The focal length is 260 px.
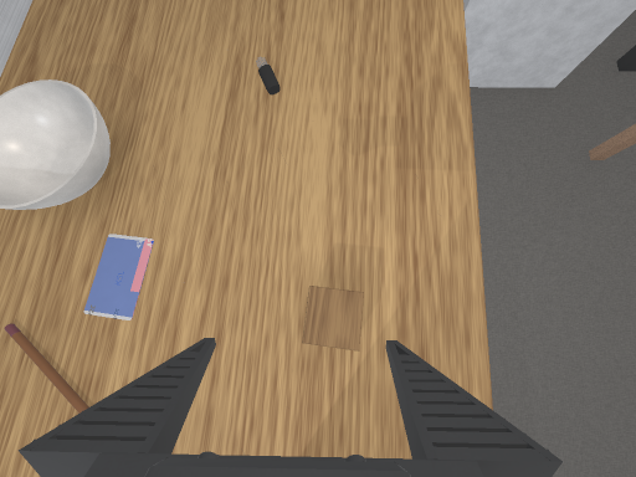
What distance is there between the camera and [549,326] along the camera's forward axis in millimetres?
1038

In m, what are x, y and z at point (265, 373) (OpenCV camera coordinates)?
(-0.050, 0.127, 0.242)

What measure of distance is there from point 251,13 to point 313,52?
0.366ft

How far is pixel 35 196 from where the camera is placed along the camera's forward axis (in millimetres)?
284

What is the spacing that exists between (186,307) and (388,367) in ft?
0.67

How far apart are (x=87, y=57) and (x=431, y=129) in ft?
1.51

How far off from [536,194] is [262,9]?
1.35 meters

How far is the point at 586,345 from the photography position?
1.01 meters

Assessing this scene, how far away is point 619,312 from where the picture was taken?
3.389 feet

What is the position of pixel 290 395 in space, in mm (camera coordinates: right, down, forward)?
(-26, 144, 236)

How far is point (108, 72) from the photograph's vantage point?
1.112ft

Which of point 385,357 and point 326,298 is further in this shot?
point 385,357

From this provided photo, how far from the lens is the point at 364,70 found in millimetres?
313

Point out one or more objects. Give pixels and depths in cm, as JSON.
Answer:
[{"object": "block", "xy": [333, 318], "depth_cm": 20.5}, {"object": "plug", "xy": [267, 76], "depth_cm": 30.4}, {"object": "card", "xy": [119, 277], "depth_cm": 27.2}, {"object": "bowl", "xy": [49, 144], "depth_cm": 30.8}, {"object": "pen", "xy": [46, 368], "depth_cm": 25.0}]

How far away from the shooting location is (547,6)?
0.94 meters

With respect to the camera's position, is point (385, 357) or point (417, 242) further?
point (417, 242)

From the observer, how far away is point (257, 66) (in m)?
0.33
